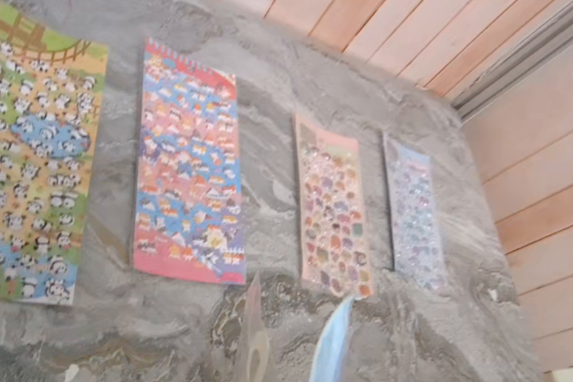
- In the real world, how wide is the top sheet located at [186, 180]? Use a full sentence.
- The top sheet located at [186, 180] has a width of 9.0cm.
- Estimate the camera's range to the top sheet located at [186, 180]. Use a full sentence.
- The distance from the camera to the top sheet located at [186, 180] is 39.5cm.
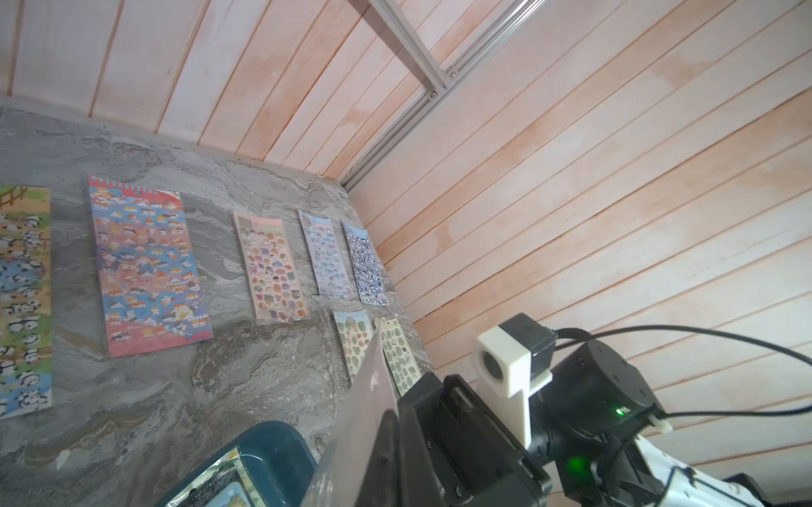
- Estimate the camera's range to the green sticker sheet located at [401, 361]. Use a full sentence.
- The distance from the camera to the green sticker sheet located at [401, 361] is 63.2cm.
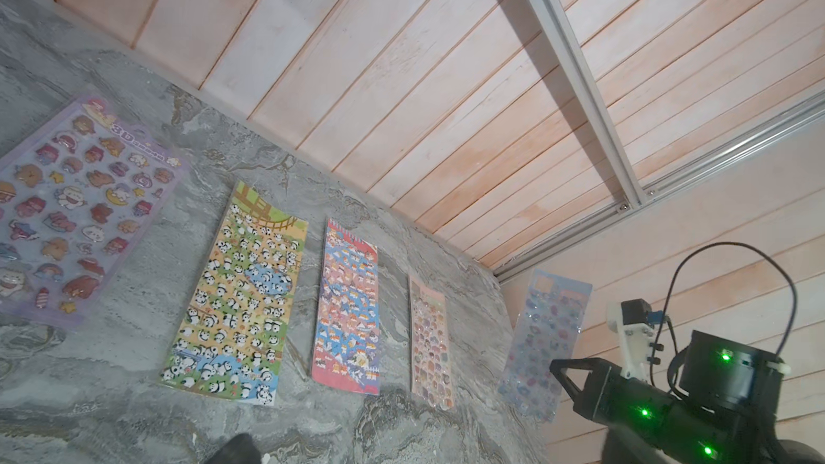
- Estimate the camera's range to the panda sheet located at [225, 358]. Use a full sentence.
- The distance from the camera to the panda sheet located at [225, 358] is 31.8cm.
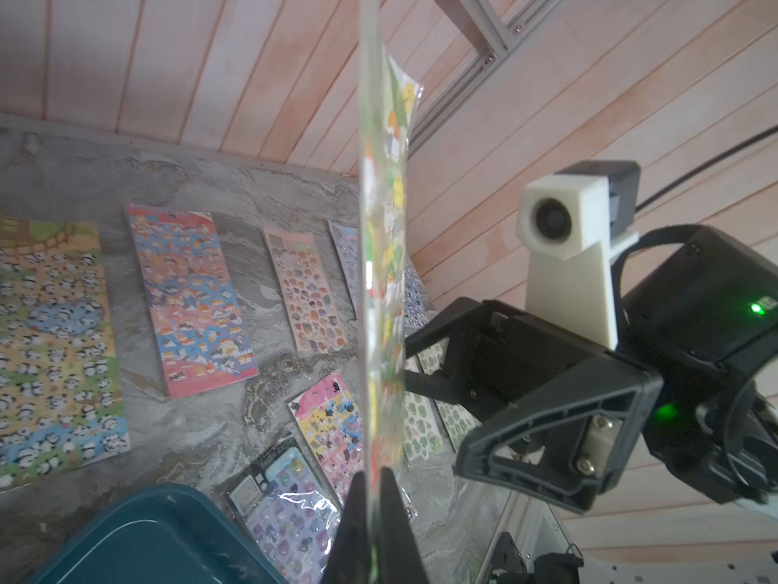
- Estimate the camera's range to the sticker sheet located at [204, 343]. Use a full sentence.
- The distance from the camera to the sticker sheet located at [204, 343] is 36.5cm.
